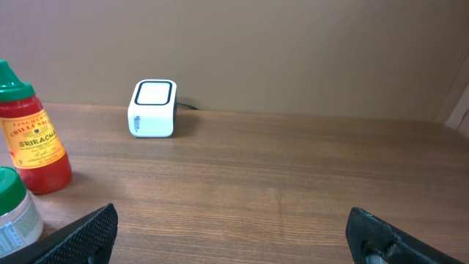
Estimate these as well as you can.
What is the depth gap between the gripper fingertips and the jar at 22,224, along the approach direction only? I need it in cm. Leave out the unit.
10.7
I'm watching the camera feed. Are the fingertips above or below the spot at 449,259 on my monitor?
Above.
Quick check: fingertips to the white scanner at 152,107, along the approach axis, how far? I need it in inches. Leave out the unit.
15.0
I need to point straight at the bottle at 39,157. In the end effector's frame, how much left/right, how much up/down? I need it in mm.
257 to the left, 90 down
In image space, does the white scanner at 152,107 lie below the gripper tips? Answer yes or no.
No.
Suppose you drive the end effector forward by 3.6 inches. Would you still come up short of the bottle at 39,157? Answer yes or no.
Yes.
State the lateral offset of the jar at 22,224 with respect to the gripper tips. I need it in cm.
21.6 to the left
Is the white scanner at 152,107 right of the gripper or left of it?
left
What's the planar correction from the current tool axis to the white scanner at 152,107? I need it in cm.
16.4 to the left, 8.4 down
